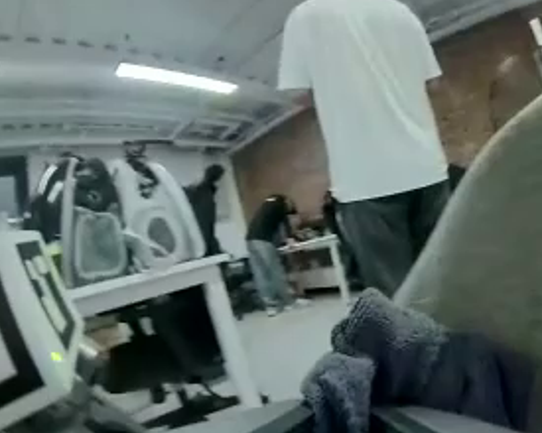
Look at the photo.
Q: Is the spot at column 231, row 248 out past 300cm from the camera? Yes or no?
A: yes
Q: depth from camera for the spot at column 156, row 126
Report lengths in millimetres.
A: 4326mm
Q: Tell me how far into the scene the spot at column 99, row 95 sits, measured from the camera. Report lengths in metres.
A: 3.272m
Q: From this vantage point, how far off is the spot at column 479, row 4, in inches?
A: 84.1in
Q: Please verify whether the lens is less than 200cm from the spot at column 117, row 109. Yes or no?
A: no
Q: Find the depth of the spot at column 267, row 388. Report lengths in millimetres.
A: 1574mm
